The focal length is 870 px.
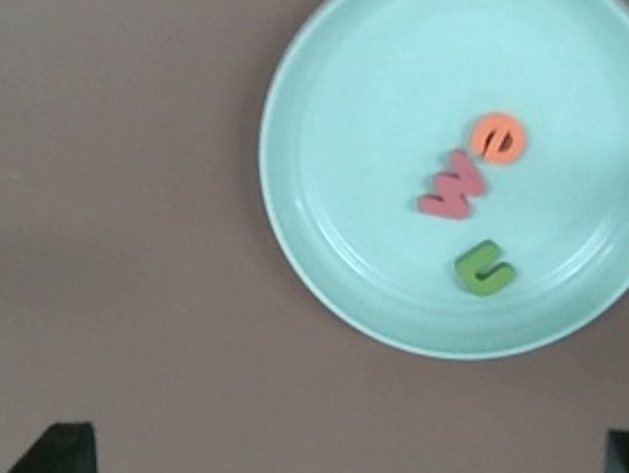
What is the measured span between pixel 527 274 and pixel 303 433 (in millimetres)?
149

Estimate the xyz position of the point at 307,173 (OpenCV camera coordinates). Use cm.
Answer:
(-0.3, -3.1, 42.9)

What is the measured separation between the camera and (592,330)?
1.468 ft

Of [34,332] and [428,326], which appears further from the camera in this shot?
[34,332]

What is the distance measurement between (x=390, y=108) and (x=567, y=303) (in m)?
0.132

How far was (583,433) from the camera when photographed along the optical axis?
1.529ft

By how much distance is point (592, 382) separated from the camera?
45.6cm

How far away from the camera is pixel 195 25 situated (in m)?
0.422

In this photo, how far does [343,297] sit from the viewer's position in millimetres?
443

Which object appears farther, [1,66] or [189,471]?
[189,471]

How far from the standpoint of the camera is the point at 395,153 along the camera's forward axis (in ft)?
1.390

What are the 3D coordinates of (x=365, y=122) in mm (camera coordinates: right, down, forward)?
(25, -56, 420)

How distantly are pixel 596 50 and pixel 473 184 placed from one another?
8.8 centimetres

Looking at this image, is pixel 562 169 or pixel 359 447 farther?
pixel 359 447

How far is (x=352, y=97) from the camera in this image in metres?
0.416

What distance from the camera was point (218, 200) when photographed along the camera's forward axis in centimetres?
44.8

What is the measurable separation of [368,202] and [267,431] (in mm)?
141

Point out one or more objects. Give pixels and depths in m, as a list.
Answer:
- plate (365, 84): 0.414 m
